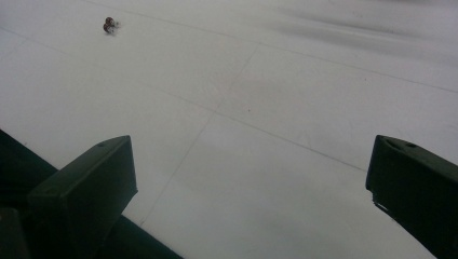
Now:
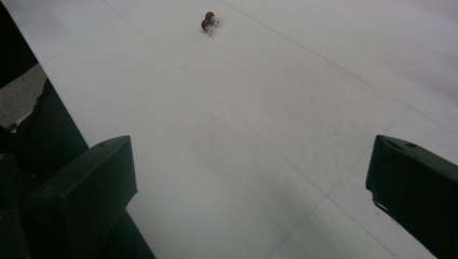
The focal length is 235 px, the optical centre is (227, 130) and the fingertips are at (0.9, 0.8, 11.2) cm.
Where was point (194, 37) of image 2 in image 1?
[100, 40]
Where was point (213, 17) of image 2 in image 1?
[112, 21]
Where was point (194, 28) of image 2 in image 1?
[99, 33]
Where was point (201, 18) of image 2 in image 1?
[102, 24]
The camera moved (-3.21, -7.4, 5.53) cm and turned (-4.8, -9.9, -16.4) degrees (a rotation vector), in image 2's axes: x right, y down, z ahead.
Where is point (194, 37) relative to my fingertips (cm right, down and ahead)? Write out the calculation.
Match in image 1: (100, 40)
Lens distortion: small
With the camera's turn undone = (100, 40) rotated by (4.8, 9.9, 16.4) degrees = (176, -3)
Shift in y = -3 − 37 = -40 px
Pixels from centre = -3 − 130 = -133 px
Depth = (focal length × move down − pixels from centre × move ahead) / shift = (235 × (-7.4) − (-133) × 5.53) / (-40) = (-1739 − (-735.49)) / (-40) = -1003.51 / (-40) = 25.1 cm
Right of the camera = (x − centre x) × depth / focal length = (194 − 227) × 25.1 / 235 = -3.5 cm
Down from the camera = (y − centre y) × depth / focal length = (37 − 130) × 25.1 / 235 = -9.9 cm
Offset = (right, down, depth) − fingertips = (-3.5, -9.9, 25.1) − (0.9, 0.8, 11.2) = (-4.4, -10.7, 13.9) cm
Would closing now pinch that exact spot? no
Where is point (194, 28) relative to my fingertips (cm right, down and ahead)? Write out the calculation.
Match in image 1: (99, 33)
Lens distortion: small
With the camera's turn undone = (99, 33) rotated by (4.8, 9.9, 16.4) degrees = (176, -10)
Shift in y = -10 − 28 = -38 px
Pixels from centre = -10 − 130 = -140 px
Depth = (focal length × move down − pixels from centre × move ahead) / shift = (235 × (-7.4) − (-140) × 5.53) / (-38) = (-1739 − (-774.2)) / (-38) = -964.8 / (-38) = 25.4 cm
Right of the camera = (x − centre x) × depth / focal length = (194 − 227) × 25.4 / 235 = -3.6 cm
Down from the camera = (y − centre y) × depth / focal length = (28 − 130) × 25.4 / 235 = -11.0 cm
Offset = (right, down, depth) − fingertips = (-3.6, -11.0, 25.4) − (0.9, 0.8, 11.2) = (-4.5, -11.8, 14.2) cm
Would closing now pinch that exact spot? no
